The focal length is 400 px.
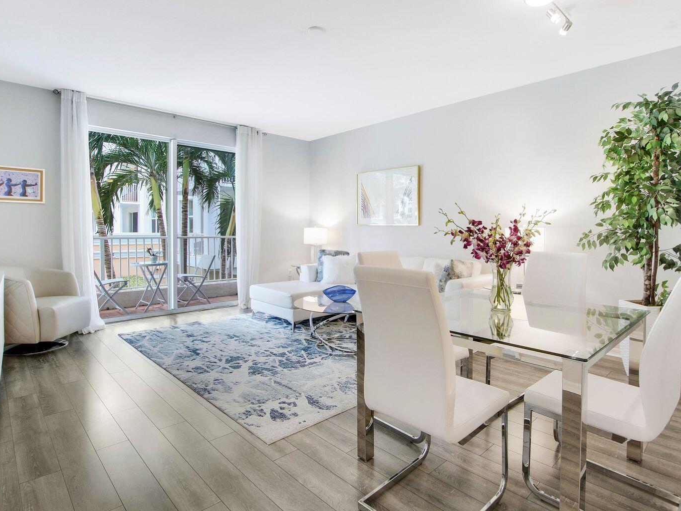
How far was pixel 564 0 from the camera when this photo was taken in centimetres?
252

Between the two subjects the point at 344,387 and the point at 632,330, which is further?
the point at 344,387

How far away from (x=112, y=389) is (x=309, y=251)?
13.5ft

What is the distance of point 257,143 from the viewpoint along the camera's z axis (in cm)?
594

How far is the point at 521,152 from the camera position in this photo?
163 inches

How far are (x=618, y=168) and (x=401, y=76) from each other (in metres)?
2.05

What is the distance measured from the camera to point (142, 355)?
374 cm

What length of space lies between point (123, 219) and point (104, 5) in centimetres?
357

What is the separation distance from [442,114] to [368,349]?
3884 millimetres

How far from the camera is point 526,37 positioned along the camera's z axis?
3.02 meters

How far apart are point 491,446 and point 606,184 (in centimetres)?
267

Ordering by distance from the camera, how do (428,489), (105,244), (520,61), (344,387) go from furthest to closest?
(105,244), (520,61), (344,387), (428,489)

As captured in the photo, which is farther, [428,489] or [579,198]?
[579,198]

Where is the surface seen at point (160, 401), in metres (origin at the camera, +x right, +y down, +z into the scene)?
(-1.20, 0.98, 2.74)

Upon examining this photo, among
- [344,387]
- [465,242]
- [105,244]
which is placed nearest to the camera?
[465,242]

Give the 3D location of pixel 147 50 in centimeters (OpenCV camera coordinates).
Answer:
(-159, -169, 340)

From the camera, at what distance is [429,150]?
4.98m

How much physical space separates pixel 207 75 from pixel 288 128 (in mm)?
2086

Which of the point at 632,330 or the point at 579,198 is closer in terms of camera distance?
the point at 632,330

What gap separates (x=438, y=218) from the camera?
496cm

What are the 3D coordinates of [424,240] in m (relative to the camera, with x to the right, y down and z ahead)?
(1.08, -0.19, 5.11)

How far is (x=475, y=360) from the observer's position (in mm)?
3484

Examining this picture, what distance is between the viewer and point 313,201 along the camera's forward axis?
6707mm
